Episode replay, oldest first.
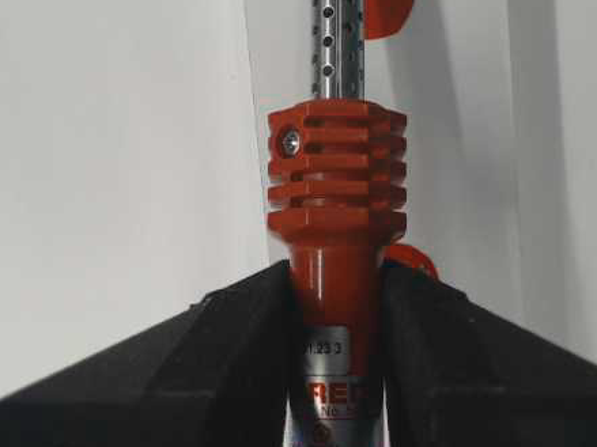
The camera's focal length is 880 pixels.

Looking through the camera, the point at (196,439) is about 75 millimeters away.
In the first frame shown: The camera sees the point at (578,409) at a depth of 78 millimeters.
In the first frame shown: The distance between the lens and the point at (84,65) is 212 millimeters.
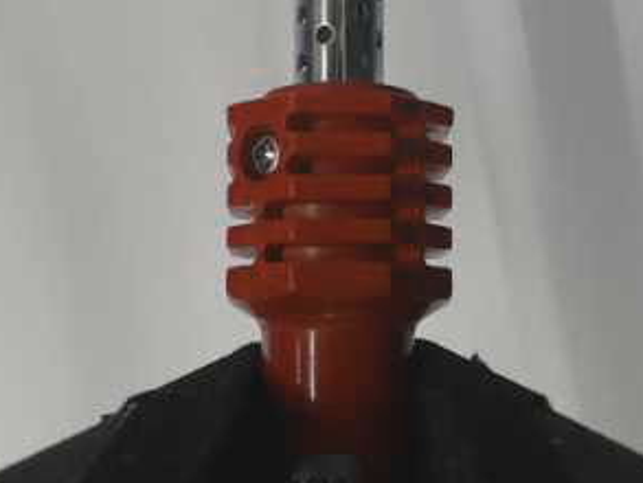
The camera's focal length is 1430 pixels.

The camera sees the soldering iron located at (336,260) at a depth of 144 millimeters.
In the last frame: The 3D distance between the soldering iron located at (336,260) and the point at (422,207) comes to 12 millimeters.
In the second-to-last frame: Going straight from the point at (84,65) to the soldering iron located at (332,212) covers 95 millimeters.
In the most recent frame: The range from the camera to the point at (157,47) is 208 millimeters.
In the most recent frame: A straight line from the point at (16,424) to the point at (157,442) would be 114 millimeters long.
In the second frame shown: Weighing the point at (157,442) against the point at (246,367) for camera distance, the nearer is the point at (157,442).
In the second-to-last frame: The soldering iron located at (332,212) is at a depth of 143 millimeters.
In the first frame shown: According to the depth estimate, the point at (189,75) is 210 millimeters from the camera.
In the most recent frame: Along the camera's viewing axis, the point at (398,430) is 146 millimeters out.
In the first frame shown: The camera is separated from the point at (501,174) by 190 millimeters.
